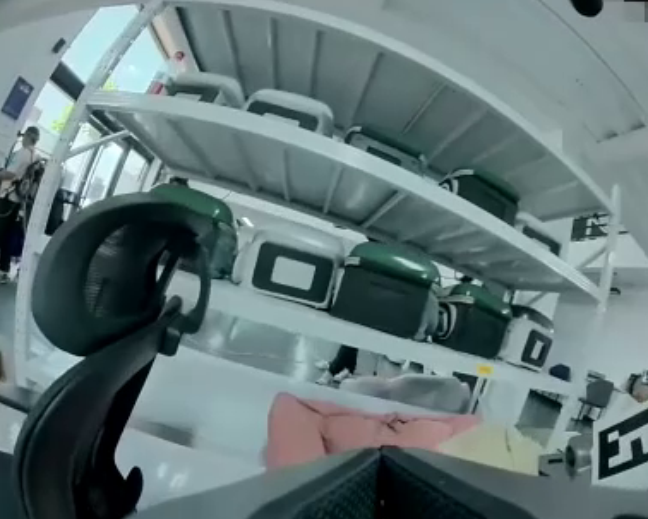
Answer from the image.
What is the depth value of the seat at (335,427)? The seat at (335,427) sits about 471 mm away.
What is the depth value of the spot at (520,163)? The spot at (520,163) sits about 863 mm away.
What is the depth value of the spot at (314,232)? The spot at (314,232) sits about 820 mm away.
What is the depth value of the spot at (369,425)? The spot at (369,425) sits about 492 mm away.
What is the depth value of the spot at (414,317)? The spot at (414,317) sits about 670 mm away.
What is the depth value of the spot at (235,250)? The spot at (235,250) sits about 854 mm away.
